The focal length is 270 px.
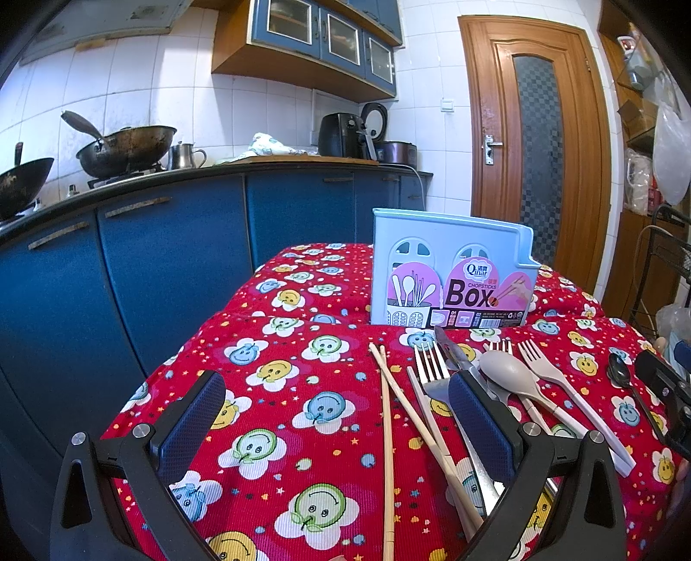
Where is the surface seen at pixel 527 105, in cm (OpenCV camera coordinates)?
(102.5, -103.4, 89.0)

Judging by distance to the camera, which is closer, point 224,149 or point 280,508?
point 280,508

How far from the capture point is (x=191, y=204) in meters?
0.515

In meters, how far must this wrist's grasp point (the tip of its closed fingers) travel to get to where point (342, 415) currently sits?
0.055

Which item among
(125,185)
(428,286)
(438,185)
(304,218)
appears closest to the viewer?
(428,286)

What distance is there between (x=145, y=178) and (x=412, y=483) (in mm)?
629

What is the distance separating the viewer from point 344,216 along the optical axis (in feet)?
3.123

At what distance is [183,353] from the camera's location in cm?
21.4

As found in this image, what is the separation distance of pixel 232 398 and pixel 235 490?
76 millimetres

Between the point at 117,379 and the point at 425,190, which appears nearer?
the point at 117,379

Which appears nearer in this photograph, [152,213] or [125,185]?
[125,185]

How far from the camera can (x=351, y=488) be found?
11.4cm

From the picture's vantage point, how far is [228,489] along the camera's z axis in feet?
0.353

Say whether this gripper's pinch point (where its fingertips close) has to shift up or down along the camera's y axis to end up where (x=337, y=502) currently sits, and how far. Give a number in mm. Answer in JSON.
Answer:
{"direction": "down", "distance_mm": 71}

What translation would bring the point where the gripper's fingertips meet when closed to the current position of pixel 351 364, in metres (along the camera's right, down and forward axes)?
(0.010, 0.021, 0.082)

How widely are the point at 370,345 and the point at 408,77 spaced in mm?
1816

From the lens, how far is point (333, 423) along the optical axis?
156 millimetres

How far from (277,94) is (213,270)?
1076mm

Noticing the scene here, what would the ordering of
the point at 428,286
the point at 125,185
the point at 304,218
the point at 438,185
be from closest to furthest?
the point at 428,286 → the point at 125,185 → the point at 304,218 → the point at 438,185

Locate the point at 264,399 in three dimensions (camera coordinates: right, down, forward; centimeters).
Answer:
(-5.4, 7.4, 17.6)

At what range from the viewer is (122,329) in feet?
1.451

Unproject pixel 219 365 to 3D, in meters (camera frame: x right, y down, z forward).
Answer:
(-0.104, 0.060, 0.209)

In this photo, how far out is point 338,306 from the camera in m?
0.322

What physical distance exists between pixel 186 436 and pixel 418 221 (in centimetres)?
22.8

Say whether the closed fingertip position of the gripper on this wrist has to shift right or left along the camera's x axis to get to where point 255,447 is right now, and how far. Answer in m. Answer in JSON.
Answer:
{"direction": "left", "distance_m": 0.050}

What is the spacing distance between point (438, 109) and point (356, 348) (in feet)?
5.427

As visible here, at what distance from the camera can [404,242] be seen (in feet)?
0.769
